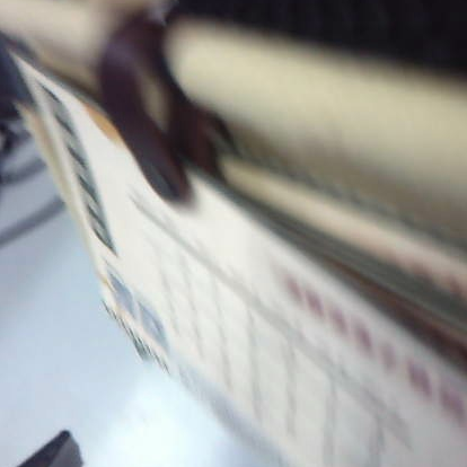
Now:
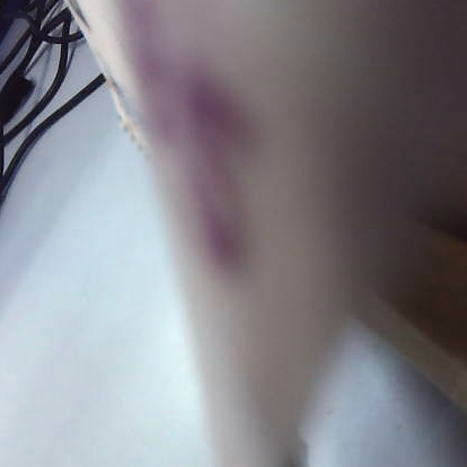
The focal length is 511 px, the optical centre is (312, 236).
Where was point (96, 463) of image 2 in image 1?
out of view
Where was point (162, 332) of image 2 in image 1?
[117, 462]
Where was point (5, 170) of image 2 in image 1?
out of view
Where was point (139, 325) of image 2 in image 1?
[92, 456]
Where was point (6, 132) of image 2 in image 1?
out of view
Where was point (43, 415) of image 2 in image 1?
out of view
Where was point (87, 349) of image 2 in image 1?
out of view
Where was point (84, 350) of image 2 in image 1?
out of view
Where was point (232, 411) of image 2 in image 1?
out of view
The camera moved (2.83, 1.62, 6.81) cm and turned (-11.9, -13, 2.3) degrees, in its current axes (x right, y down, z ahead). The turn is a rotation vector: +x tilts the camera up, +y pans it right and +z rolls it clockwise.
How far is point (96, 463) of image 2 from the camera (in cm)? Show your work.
In image 1: out of view, so can't triangulate
Estimated depth: about 19.3 cm
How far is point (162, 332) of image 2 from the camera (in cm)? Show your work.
In image 1: (117, 462)
Lens distortion: small
Corrected for the turn = (117, 462) rotated by (11.9, 13, -2.3) degrees = (256, 340)
Disparity in x = 256 - 162 = 94 px
Pixels from centre = 256 - 312 = -56 px
Depth = (focal length * move right - pixels from centre * move ahead) / disparity = (511 * 2.83 - (-56) * 6.81) / 94 = (1446.13 - (-381.36)) / 94 = 1827.49 / 94 = 19.4 cm
